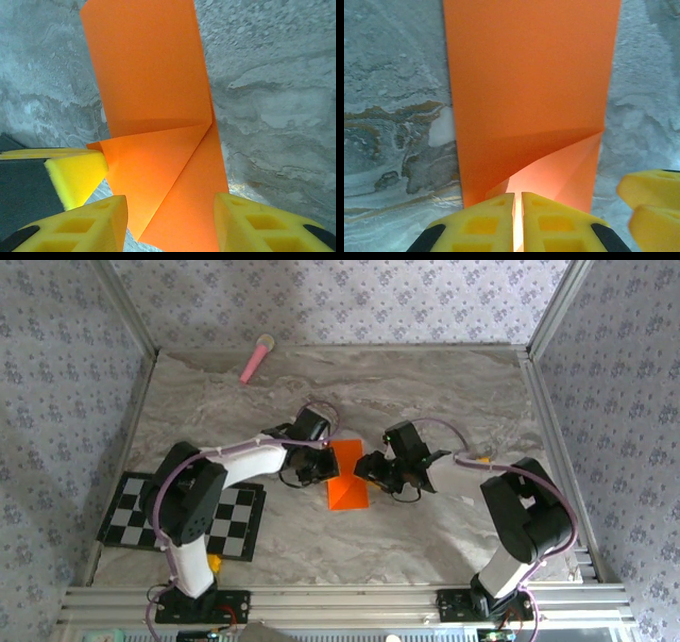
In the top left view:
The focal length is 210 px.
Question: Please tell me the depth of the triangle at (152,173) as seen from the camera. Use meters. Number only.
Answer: 0.141

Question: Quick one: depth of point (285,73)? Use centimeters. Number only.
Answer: 7.9

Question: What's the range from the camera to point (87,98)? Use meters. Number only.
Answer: 0.186

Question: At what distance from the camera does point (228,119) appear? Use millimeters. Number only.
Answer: 99

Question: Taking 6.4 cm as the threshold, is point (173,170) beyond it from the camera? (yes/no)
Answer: yes

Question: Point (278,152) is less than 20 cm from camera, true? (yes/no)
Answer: yes

